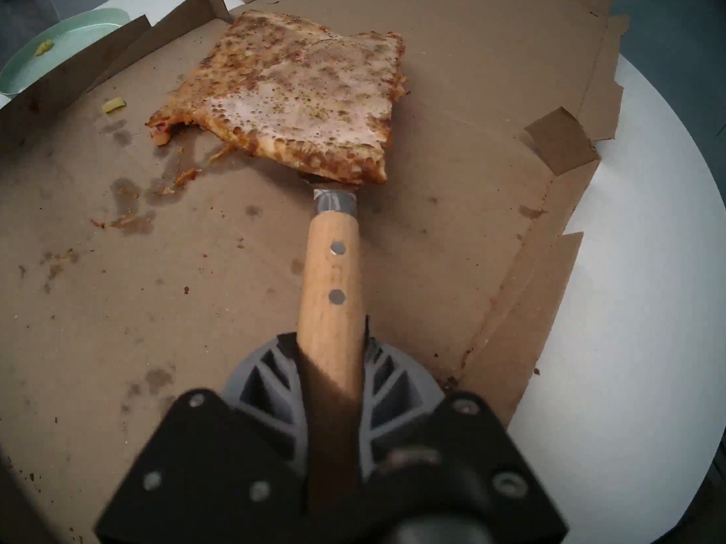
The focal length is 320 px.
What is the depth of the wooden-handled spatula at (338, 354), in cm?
9.7
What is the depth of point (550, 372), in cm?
17.1
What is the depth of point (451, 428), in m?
0.07
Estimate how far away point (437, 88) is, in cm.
28.6
